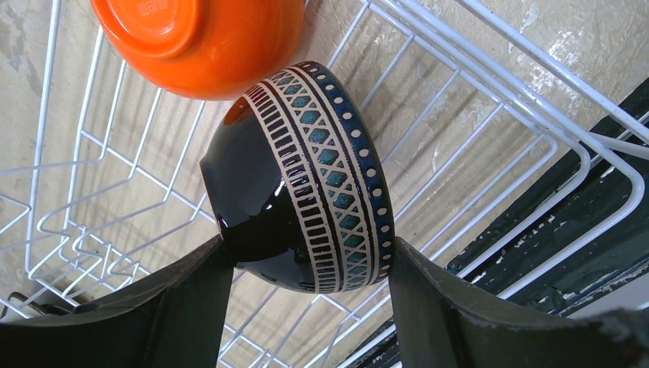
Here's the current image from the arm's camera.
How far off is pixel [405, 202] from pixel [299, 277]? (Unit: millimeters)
138

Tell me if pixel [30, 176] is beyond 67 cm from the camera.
No.

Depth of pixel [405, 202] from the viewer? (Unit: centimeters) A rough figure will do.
24

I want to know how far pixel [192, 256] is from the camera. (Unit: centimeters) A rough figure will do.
11

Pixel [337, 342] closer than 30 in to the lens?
Yes.

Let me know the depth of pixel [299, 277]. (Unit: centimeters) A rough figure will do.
13

